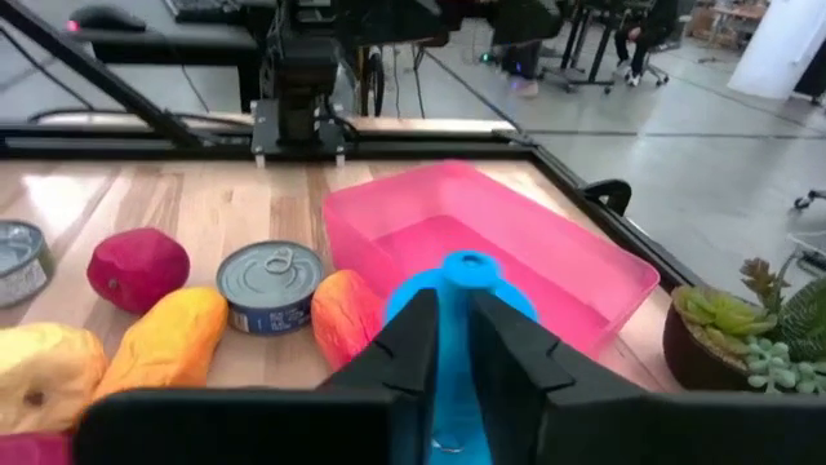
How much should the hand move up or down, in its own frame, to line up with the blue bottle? up 9 millimeters
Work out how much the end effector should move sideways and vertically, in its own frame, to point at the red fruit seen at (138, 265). left 214 millimeters, down 74 millimeters
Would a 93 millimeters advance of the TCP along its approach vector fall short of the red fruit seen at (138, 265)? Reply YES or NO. YES
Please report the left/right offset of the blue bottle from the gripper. right 4 millimeters
